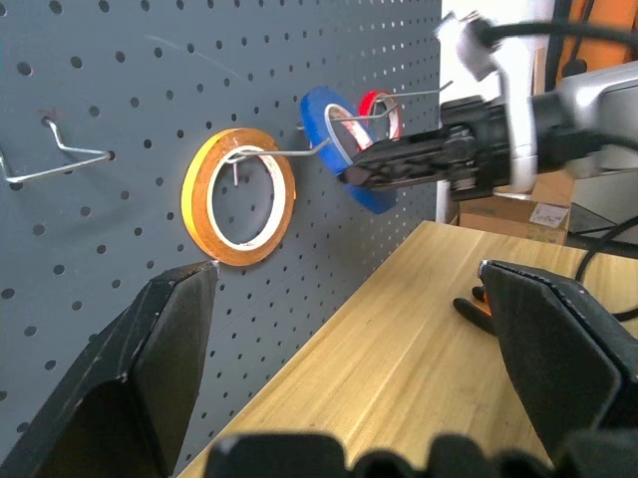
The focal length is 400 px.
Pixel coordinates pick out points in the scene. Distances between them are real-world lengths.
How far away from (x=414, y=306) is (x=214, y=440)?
0.832 ft

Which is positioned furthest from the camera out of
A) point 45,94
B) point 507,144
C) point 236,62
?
point 236,62

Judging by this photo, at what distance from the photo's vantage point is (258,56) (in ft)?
0.94

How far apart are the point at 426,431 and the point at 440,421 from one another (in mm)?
16

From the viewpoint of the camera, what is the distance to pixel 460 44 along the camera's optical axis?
21.4cm

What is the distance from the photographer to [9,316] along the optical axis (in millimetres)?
193

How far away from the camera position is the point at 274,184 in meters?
0.32

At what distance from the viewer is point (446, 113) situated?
0.23m

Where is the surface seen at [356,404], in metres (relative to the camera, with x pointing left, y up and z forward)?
(-0.033, -0.145, 0.346)

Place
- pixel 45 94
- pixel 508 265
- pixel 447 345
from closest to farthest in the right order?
pixel 508 265 < pixel 45 94 < pixel 447 345

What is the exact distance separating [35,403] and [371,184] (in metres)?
0.23

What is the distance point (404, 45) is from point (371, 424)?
1.341 feet

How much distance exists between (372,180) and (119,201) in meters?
0.16

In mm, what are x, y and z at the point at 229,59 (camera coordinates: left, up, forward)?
(61, 125, 266)

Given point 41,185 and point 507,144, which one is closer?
point 41,185

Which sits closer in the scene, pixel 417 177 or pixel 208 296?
pixel 208 296

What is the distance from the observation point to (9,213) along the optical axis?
0.601 ft

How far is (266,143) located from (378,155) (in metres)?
0.09

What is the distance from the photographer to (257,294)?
33.9 cm

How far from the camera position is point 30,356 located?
0.671 ft

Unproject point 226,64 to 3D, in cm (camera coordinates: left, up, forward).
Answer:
(6.3, 12.1, 26.5)

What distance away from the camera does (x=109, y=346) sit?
6.6 cm

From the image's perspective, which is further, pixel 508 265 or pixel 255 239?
pixel 255 239
